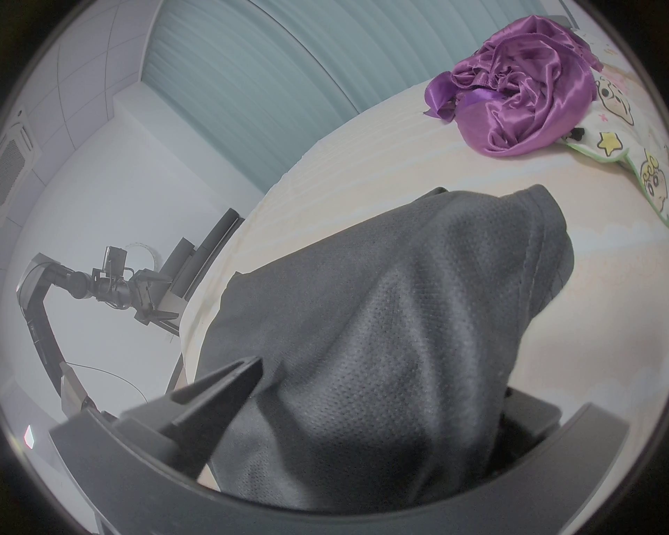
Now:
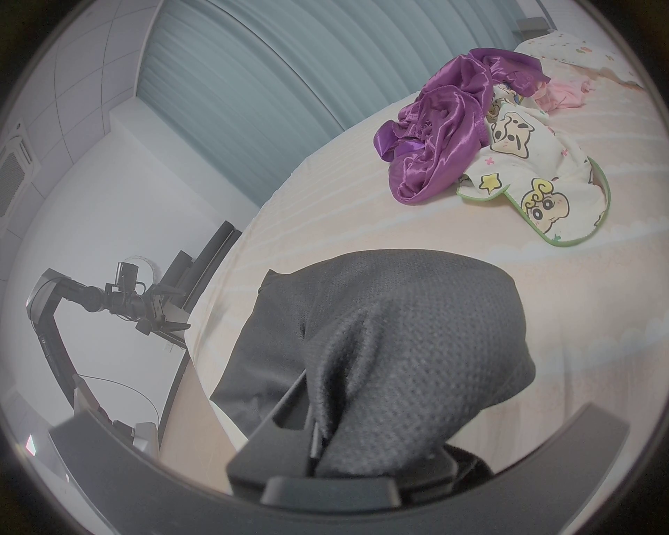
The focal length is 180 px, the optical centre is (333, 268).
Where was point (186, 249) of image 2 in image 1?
[188, 236]
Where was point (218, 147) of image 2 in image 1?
[225, 131]
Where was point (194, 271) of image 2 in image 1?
[196, 259]
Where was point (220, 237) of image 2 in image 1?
[224, 224]
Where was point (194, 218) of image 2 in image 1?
[198, 205]
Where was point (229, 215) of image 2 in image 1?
[234, 202]
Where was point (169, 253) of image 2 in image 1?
[172, 241]
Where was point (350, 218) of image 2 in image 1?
[406, 177]
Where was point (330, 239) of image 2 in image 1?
[379, 203]
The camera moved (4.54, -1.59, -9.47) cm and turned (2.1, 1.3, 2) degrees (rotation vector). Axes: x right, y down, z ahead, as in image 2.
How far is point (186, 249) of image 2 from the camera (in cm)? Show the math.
In image 1: (188, 236)
Lens distortion: too large to triangulate
Depth by eye ~ 177.3 cm
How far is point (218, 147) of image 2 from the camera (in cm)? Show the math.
In image 1: (225, 131)
Lens distortion: too large to triangulate
Depth by eye ~ 165.6 cm
